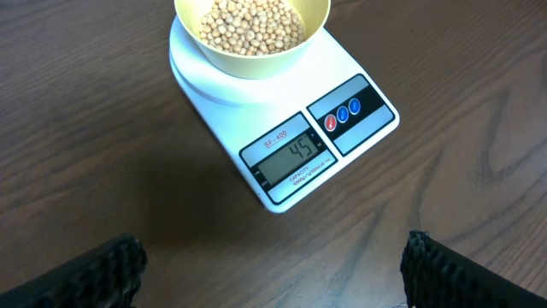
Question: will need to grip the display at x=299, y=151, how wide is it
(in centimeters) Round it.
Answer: 2 cm.

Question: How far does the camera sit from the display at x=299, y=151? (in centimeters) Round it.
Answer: 24 cm.

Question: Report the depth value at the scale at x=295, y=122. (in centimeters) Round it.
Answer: 25 cm.

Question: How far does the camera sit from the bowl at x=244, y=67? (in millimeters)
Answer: 206 mm.

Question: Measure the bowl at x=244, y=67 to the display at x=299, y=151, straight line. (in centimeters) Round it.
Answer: 8 cm.

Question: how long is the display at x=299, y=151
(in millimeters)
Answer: 51 mm.

